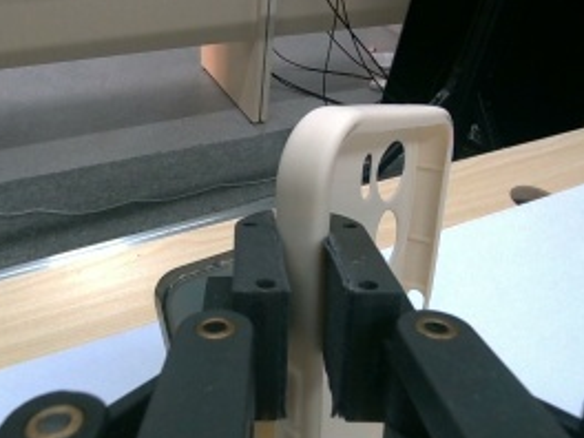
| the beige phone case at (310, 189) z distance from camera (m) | 0.10 |
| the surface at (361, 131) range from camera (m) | 0.12 |
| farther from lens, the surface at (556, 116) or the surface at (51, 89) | surface at (51, 89) |
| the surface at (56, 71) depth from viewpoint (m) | 2.03 |
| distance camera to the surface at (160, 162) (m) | 1.59 |
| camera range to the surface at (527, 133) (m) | 1.41 |
